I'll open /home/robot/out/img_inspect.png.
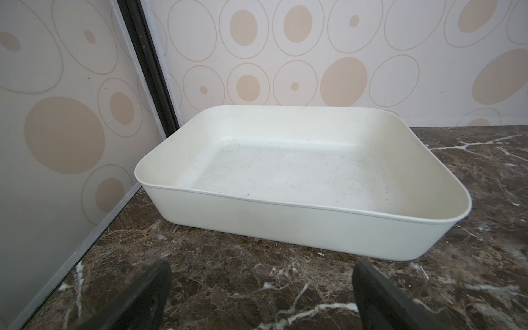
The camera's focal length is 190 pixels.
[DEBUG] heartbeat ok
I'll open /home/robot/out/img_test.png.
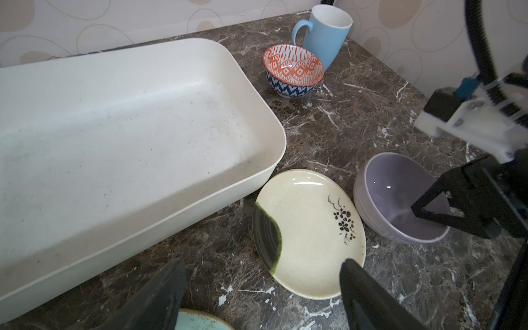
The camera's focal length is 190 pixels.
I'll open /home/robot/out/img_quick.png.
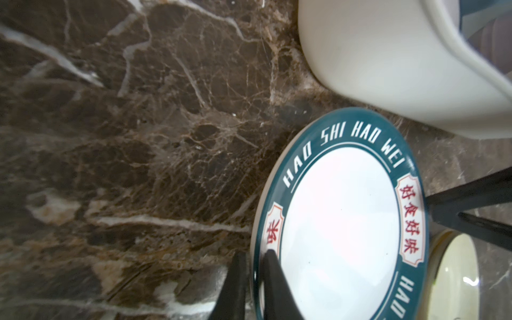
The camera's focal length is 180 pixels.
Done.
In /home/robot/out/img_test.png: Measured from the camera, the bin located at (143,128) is 30 centimeters away.
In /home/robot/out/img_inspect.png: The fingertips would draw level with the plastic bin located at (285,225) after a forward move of 9 centimeters.
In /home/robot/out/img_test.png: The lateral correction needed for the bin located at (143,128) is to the left.
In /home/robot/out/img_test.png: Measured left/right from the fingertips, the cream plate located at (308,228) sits 7 centimeters to the right.
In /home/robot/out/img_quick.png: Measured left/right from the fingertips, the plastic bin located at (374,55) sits 7 centimeters to the right.
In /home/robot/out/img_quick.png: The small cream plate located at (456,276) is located 30 centimeters from the end effector's fingertips.
